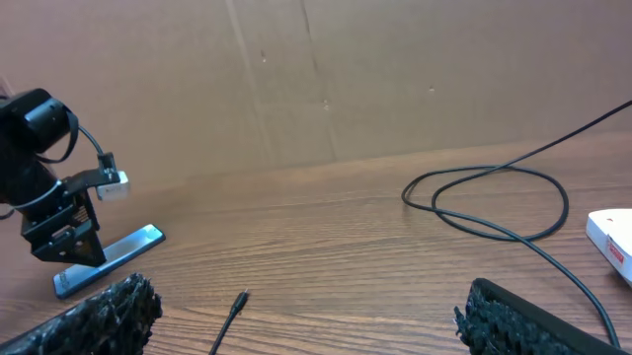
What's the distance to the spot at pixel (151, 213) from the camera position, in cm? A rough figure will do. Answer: Roughly 64 cm.
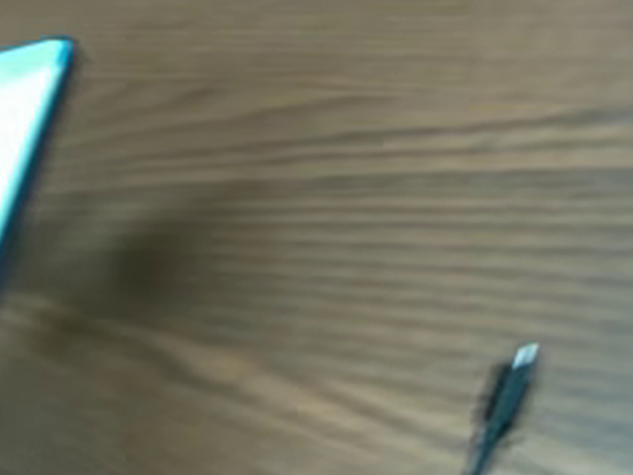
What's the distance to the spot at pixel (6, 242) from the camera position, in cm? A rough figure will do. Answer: Roughly 20 cm.
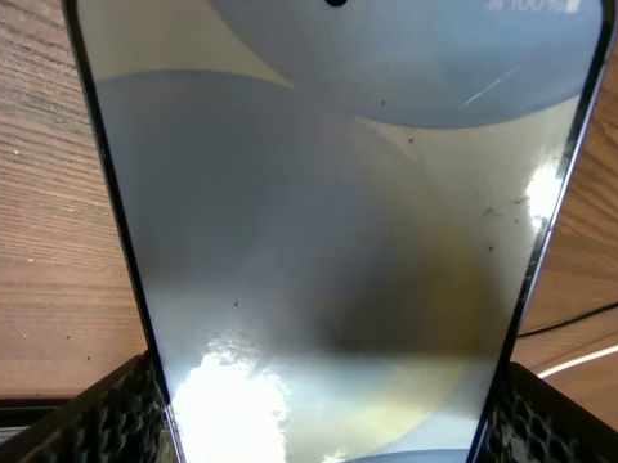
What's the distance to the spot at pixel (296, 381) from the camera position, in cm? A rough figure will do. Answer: Roughly 9 cm.
